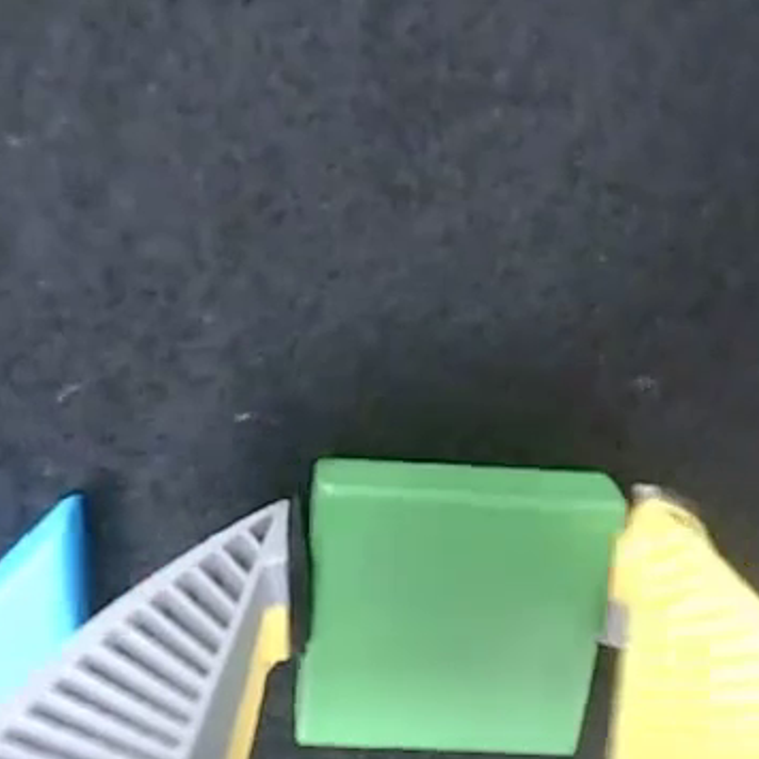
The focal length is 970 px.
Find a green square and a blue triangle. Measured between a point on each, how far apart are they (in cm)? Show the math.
Green square: pixel (457, 576), depth ≈ 10.3 cm
Blue triangle: pixel (7, 630), depth ≈ 10.9 cm
Difference in the image plane ≈ 5.0 cm
Depth difference = 10.9 - 10.3 = 0.6 cm
Total distance = √(difference in the image plane² + depth difference²) = √(5.0² + 0.6²) = 5.0 cm
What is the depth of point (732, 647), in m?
0.10
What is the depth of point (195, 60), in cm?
9.2
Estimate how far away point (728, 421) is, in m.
0.11
